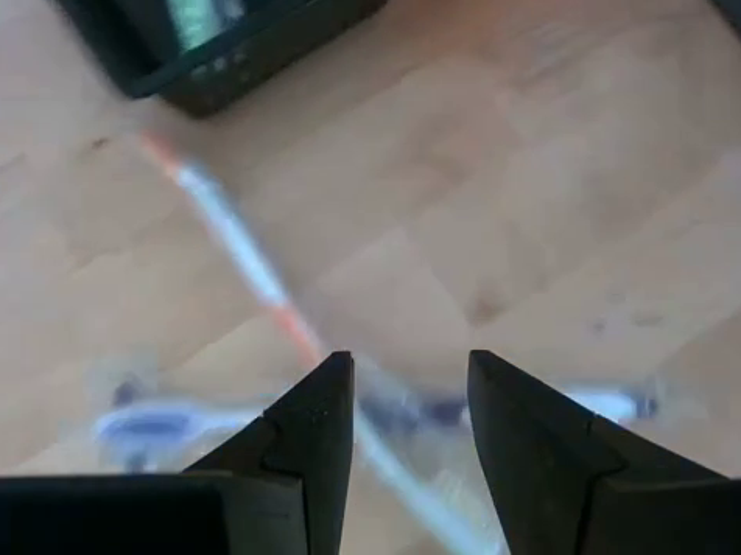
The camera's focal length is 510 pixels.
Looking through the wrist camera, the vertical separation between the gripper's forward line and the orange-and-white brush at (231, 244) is 0.008 m up.
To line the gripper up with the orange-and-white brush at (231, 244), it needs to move 0.055 m to the left.
